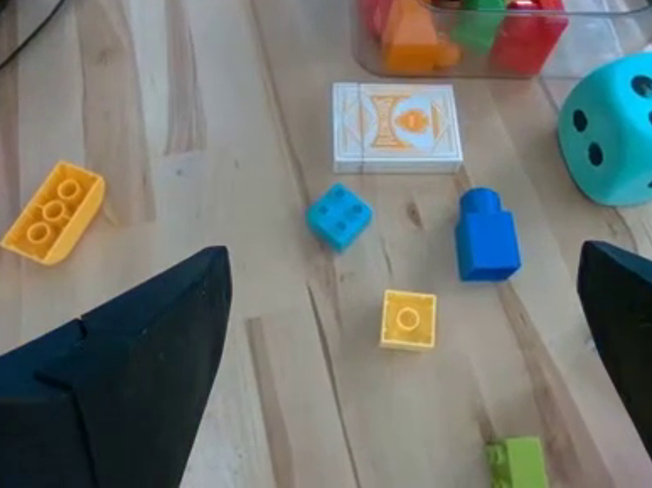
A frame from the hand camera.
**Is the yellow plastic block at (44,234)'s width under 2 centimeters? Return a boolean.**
False

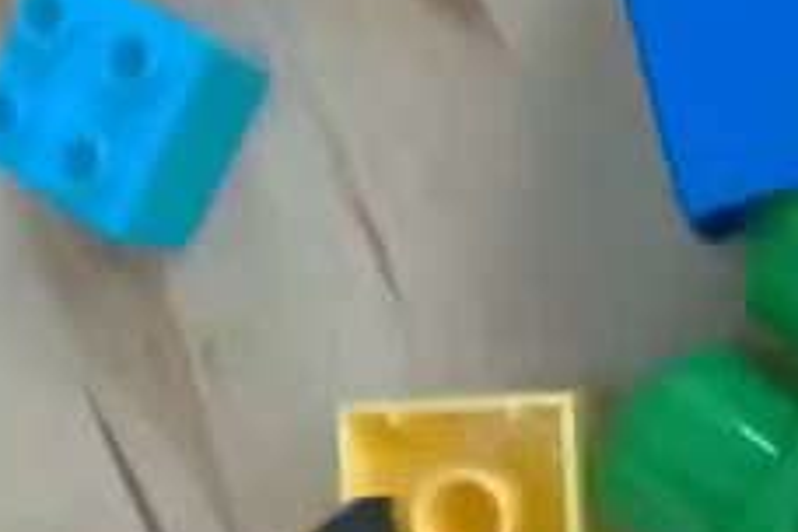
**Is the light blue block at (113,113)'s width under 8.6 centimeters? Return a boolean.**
True

